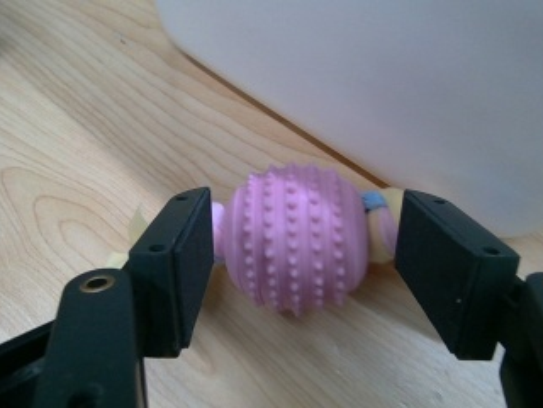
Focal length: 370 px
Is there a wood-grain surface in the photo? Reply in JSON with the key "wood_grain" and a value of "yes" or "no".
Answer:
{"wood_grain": "yes"}
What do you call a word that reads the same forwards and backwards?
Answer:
A palindrome
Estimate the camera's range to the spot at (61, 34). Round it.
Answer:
0.25 meters
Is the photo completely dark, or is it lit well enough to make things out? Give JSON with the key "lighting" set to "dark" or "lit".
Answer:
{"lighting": "lit"}
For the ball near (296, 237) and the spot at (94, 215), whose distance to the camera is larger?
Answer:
The spot at (94, 215)
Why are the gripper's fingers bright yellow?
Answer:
They're black, not yellow.
